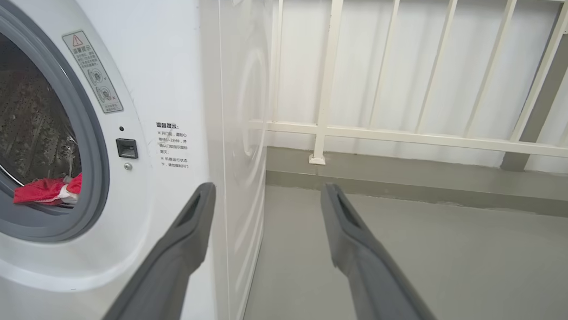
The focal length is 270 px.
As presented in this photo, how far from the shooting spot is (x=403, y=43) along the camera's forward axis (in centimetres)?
122.7

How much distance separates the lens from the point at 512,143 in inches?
49.36

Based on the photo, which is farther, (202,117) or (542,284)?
(542,284)

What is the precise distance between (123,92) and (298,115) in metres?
1.119

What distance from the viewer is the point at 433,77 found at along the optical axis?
112.8 centimetres

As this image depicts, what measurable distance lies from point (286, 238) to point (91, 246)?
24.53 inches

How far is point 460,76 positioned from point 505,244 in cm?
72.7

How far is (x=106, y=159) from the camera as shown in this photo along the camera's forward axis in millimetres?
300

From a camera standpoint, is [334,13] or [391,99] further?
[391,99]

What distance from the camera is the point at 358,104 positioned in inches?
52.66

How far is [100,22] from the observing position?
222 millimetres

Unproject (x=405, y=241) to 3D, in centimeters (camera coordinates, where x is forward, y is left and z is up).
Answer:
(94.2, -41.4, -28.0)

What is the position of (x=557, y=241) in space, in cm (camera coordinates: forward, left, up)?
(99.8, -99.1, -29.5)

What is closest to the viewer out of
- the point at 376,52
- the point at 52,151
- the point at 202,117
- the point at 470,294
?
the point at 202,117

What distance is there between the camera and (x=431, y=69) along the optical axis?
1.135 m

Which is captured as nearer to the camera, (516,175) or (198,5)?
(198,5)

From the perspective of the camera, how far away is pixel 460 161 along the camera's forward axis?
1.423 meters

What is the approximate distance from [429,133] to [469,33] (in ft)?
1.462

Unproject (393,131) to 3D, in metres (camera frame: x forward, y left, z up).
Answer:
(1.280, -0.499, 0.131)

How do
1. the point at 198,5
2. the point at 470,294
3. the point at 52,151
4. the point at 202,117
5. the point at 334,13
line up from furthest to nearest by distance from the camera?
the point at 334,13
the point at 470,294
the point at 52,151
the point at 202,117
the point at 198,5

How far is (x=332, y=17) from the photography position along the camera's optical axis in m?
1.063

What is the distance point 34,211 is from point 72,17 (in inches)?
13.78

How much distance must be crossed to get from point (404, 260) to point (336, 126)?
66.4cm
